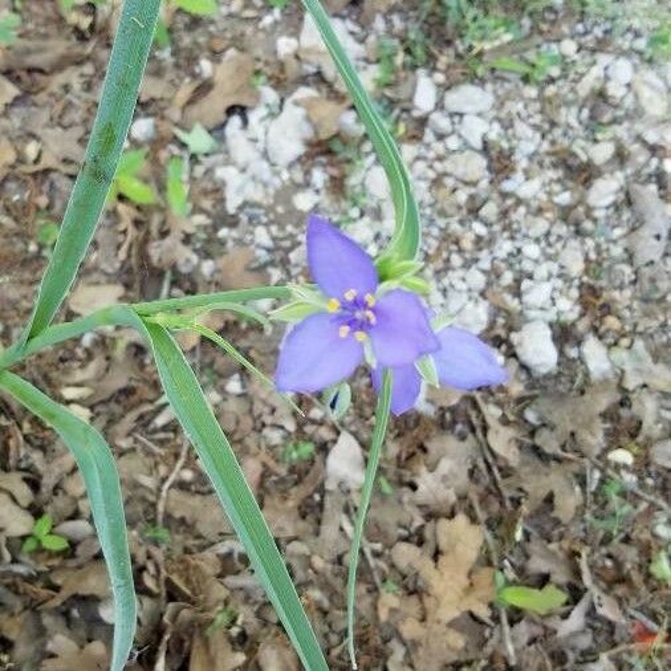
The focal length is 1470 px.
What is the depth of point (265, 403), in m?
0.655
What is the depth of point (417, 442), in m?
0.659
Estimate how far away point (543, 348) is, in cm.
67.9
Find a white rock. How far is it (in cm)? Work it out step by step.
Pixel: (289, 131)
Edge pixels: (279, 165), (303, 89)
Apparent size = √((303 - 279)² + (165 - 89)²) = 80 px
Real size ≈ 3.7 cm
Depth = focal length · real size / apparent size = 1470 · 3.7 / 80 = 68.0 cm
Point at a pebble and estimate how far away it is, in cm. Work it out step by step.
Pixel: (536, 348)
Edge pixels: (525, 324), (547, 373)
Apparent size = √((547 - 525)² + (373 - 324)²) = 54 px
Real size ≈ 2.5 cm
Depth = focal length · real size / apparent size = 1470 · 2.5 / 54 = 68.1 cm
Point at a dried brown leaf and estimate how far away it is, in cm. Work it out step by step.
Pixel: (224, 90)
Edge pixels: (190, 126), (252, 59)
Apparent size = √((252 - 190)² + (126 - 59)²) = 91 px
Real size ≈ 4.3 cm
Depth = focal length · real size / apparent size = 1470 · 4.3 / 91 = 69.5 cm
